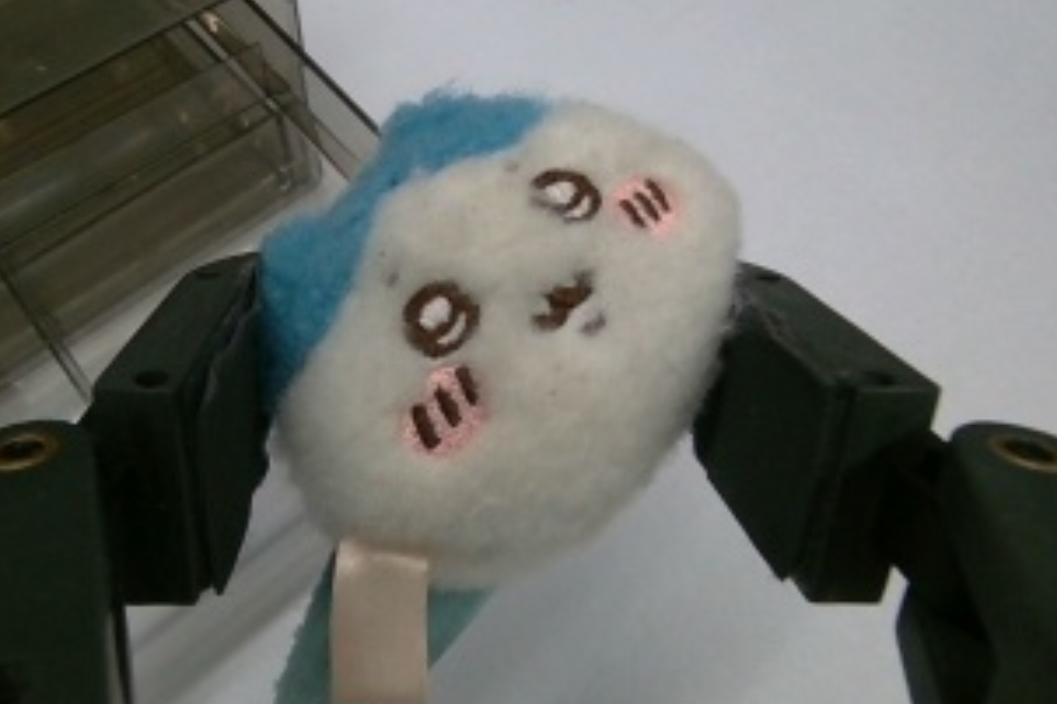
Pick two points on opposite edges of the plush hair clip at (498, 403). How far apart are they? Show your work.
True size ~ 4.3 cm
Edge pixels: (274, 411), (698, 397)
Size in the image = sqrt((698 - 274)**2 + (411 - 397)**2) = 424 px
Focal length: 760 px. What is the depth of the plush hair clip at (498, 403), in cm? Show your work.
Distance from the camera = focal length * true size / size in the image = 760 * 4.3 / 424 = 7.7 cm
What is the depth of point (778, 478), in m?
0.08
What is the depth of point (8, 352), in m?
0.18
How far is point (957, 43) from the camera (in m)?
0.26
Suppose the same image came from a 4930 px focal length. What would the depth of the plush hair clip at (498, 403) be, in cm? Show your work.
Distance from the camera = focal length * true size / size in the image = 4930 * 4.3 / 424 = 50.0 cm
